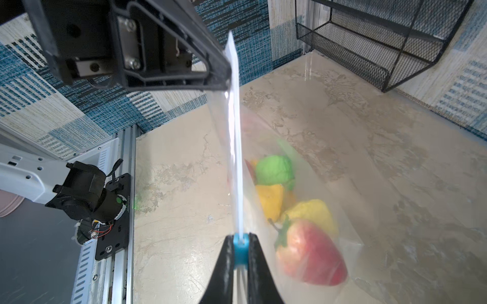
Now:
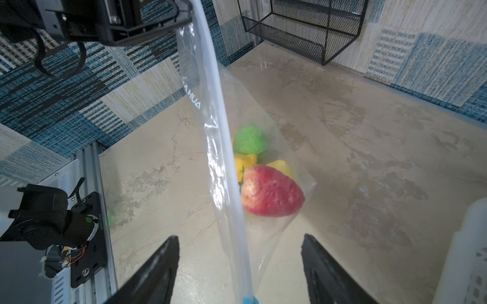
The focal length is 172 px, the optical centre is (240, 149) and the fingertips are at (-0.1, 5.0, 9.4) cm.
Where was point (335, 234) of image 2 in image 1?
[365, 292]
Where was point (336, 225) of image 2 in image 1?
[368, 282]
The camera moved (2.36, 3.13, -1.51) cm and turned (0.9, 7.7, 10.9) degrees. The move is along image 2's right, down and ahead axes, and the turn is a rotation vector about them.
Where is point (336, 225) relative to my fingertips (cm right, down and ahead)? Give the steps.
Match in image 1: (368, 282)
Lens distortion: small, but non-square pixels can throw off triangulation
Depth by eye ≈ 29.0 cm
Right of the camera ≈ 16.2 cm
Down from the camera ≈ 12.0 cm
Offset = (right, down, depth) − fingertips = (16.2, 12.0, 29.0) − (-0.1, 5.0, 9.4) = (16.3, 7.0, 19.6) cm
Would closing now pinch that exact spot? no
